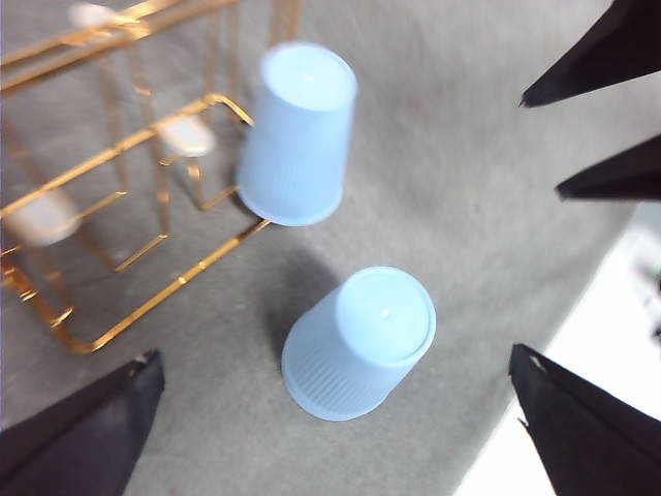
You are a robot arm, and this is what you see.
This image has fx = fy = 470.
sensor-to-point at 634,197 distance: 15 cm
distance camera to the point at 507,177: 49 cm
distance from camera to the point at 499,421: 38 cm
